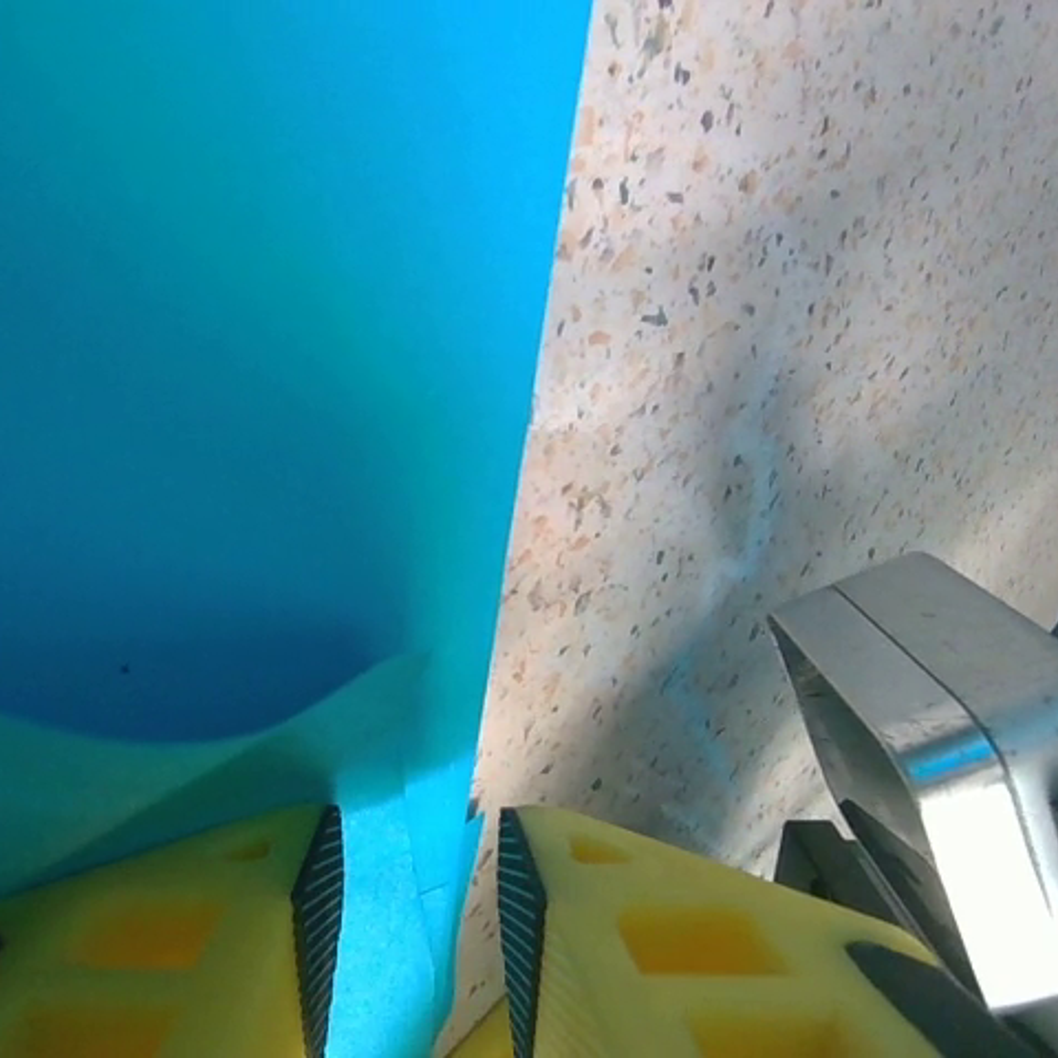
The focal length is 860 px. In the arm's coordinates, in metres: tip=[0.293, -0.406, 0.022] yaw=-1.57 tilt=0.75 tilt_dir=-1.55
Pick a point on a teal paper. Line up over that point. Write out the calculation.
Teal paper: pixel (122, 318)
Where the gripper would land: (368, 800)
Gap right in the picture ≈ -0.020 m
Gap up in the picture ≈ 0.058 m
Picture right, in the arm's axes = (cos(yaw), sin(yaw)) = (cos(-1.57), sin(-1.57)) = (0.001, -1.000)
Picture up, in the arm's axes = (-sin(yaw), cos(yaw)) = (1.000, 0.001)
Move = gap right · picture right + gap up · picture up = -0.020 · (0.001, -1.000) + 0.058 · (1.000, 0.001) = (0.058, 0.020) m
Goal = tip + move = (0.293, -0.406) + (0.058, 0.020) = (0.351, -0.386) m
Distance to move = √(0.058² + 0.020²) = 0.061 m
Lined up already (within 0.02 m)? 0.061 ≥ 0.02, so no
